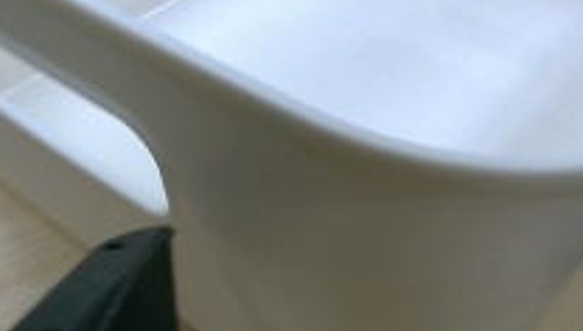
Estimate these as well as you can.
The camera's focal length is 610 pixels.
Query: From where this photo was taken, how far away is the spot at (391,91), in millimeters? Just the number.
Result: 218
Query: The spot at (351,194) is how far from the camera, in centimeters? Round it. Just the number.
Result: 7
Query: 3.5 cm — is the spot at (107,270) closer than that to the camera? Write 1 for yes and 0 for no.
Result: 0
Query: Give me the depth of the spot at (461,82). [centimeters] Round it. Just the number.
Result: 22
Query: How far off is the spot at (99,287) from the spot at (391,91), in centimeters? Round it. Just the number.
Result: 16
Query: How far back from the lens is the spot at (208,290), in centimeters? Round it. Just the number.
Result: 11
